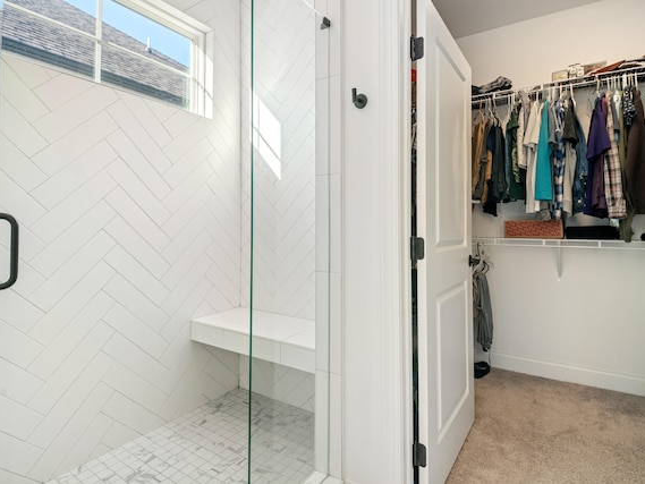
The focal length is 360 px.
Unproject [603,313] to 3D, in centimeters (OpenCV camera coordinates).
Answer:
(194, 49, 245)

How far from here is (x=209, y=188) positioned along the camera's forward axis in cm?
238

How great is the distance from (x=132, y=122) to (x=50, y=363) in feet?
4.21

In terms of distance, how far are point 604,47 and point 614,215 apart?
48.6 inches

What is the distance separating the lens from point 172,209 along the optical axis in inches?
86.3

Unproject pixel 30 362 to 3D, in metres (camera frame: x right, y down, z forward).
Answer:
(-1.32, 0.54, 1.61)

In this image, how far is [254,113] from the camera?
1128mm

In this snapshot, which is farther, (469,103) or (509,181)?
(509,181)

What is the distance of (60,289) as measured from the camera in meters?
1.71

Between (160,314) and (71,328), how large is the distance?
0.46 meters

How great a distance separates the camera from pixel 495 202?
8.48 ft

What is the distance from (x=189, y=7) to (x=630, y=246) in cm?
323

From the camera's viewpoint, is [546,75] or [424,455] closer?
[424,455]

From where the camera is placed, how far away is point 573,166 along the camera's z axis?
7.48 feet

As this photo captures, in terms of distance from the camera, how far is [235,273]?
2.58m

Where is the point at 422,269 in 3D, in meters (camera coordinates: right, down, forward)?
(0.37, 0.10, 1.30)

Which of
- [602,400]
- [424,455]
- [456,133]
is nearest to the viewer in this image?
[424,455]

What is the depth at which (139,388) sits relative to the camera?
6.58ft

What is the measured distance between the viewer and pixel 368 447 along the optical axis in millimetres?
1323

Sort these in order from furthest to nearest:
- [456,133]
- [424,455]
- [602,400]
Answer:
[602,400] > [456,133] > [424,455]

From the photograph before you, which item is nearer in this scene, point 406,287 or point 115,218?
point 406,287

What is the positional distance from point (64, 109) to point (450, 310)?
203 centimetres

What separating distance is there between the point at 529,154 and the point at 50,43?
9.24ft
